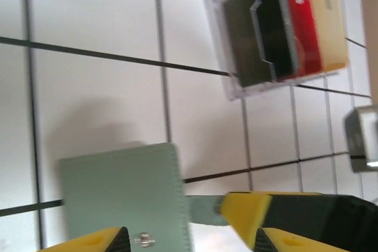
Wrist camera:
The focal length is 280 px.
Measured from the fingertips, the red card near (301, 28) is 24.8 centimeters away.
